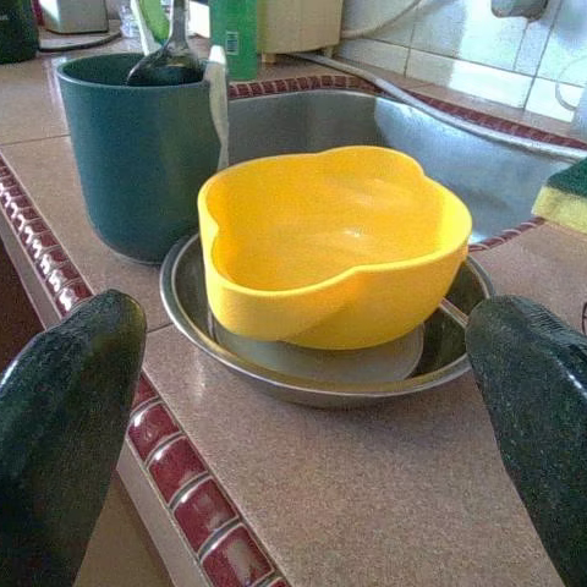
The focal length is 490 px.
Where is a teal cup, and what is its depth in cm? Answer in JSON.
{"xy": [143, 152], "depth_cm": 22.8}
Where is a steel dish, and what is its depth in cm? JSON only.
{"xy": [289, 368], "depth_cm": 18.3}
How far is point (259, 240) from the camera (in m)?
0.233
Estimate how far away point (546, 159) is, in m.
0.480
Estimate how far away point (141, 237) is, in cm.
25.3
